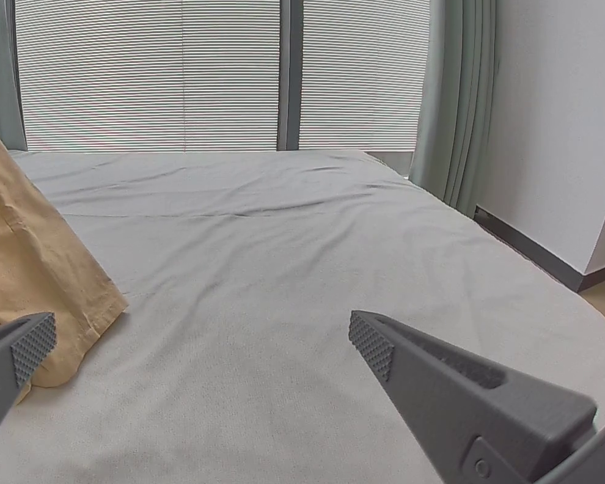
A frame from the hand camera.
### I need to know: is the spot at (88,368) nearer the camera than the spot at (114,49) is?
Yep

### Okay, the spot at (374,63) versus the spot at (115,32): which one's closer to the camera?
spot at (115,32)

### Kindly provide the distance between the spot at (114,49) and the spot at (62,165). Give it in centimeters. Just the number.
63.8

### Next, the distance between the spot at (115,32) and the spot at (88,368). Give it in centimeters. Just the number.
146.8

